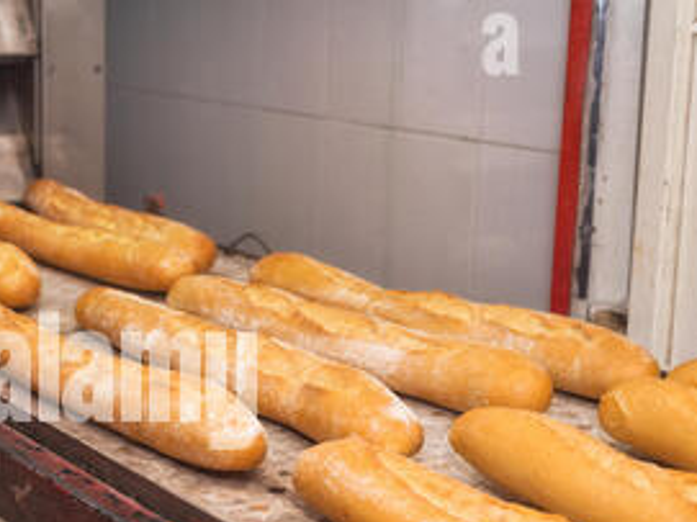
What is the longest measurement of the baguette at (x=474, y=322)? 0.46 m
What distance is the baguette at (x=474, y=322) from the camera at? 2.18 m
